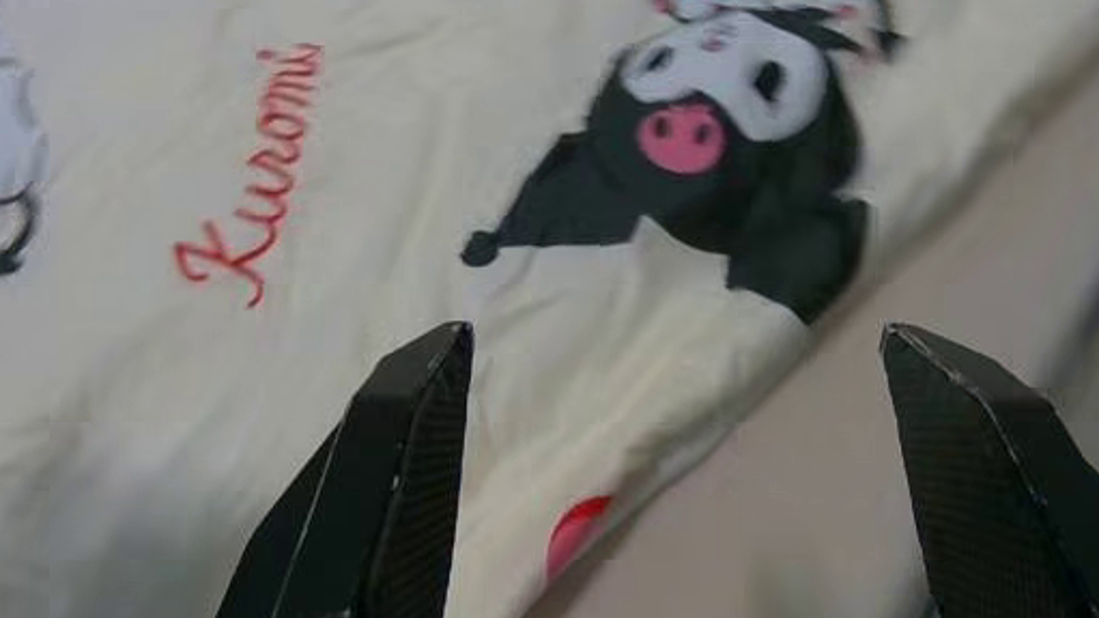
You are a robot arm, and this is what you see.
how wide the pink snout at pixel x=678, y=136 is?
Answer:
around 42 mm
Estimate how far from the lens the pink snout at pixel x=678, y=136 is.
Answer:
around 421 mm
